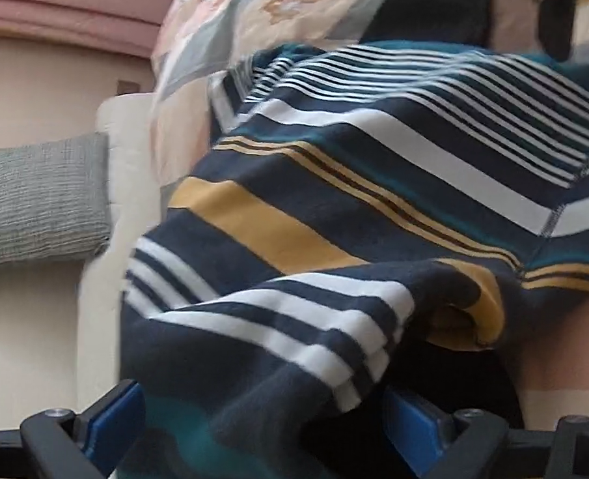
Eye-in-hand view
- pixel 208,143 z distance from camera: 22 inches
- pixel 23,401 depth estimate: 30 inches
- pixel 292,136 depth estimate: 12 inches
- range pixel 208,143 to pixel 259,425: 17 inches
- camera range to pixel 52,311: 35 inches
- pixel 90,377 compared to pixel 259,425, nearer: Pixel 259,425
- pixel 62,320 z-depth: 35 inches
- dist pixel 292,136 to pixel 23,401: 30 inches
